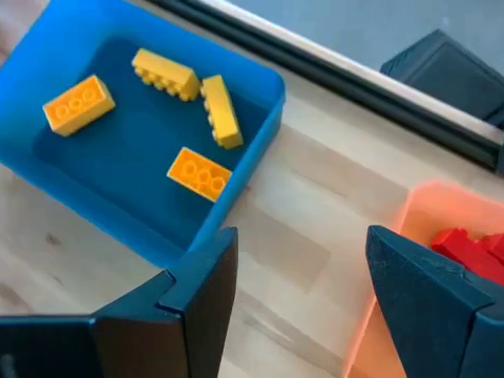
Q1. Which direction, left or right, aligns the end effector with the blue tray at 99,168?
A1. Left

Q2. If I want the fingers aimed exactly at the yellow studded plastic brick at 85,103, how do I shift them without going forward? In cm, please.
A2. Left by 21.2 centimetres, up by 1.4 centimetres

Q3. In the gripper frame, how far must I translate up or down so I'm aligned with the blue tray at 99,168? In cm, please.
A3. Down by 5.1 centimetres

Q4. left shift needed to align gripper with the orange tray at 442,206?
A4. No

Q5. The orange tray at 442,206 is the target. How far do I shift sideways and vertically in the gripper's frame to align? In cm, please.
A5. Right by 13.0 centimetres, down by 6.2 centimetres

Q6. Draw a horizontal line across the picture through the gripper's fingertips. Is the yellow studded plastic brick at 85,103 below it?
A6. No

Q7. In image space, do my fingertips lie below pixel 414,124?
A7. Yes

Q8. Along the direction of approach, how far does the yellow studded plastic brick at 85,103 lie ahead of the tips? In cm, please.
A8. 26.6 centimetres

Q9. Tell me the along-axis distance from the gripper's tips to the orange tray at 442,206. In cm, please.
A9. 17.5 centimetres

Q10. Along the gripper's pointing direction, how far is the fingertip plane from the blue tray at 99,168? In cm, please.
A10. 24.7 centimetres

